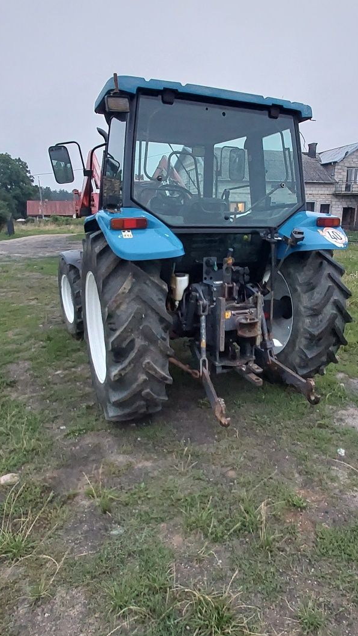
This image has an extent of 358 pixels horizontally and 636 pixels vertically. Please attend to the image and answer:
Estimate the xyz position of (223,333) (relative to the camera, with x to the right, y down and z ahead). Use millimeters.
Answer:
(330, 116, 3124)

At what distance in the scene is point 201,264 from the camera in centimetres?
345

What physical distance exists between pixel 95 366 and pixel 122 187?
1.43 m

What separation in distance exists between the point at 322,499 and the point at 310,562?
48 centimetres

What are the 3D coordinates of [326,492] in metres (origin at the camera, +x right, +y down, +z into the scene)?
(0.84, 0.99, 2.37)

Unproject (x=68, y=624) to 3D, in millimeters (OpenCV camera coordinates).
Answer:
(-425, 1185, 1655)

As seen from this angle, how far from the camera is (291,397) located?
11.4 ft

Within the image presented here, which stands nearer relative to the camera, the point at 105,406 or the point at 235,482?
the point at 235,482

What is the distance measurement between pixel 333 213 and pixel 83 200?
28.9 meters

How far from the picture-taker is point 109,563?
6.28 ft

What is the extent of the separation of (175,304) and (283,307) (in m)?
1.02

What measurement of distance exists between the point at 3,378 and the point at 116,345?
180cm

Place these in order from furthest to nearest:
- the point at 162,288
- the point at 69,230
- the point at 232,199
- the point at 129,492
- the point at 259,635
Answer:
the point at 69,230, the point at 232,199, the point at 162,288, the point at 129,492, the point at 259,635

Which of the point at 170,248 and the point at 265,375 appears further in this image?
the point at 265,375

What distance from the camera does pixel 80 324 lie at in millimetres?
4941

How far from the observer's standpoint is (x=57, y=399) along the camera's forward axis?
3577 millimetres

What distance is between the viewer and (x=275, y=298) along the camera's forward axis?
12.5ft

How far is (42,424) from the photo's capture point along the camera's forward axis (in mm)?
3179

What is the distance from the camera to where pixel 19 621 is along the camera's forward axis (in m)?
1.68

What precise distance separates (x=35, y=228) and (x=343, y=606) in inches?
1371

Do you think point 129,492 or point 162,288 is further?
point 162,288

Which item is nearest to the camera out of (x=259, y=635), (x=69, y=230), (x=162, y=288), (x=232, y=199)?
(x=259, y=635)

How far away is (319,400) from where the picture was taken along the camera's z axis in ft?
10.3
